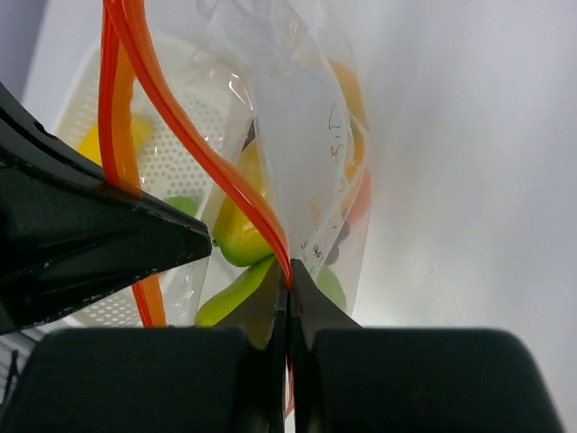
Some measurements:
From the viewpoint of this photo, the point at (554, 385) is 0.36 metres away.
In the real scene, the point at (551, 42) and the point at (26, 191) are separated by 0.47 metres, point to point.
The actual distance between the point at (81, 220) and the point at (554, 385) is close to 0.45 metres.
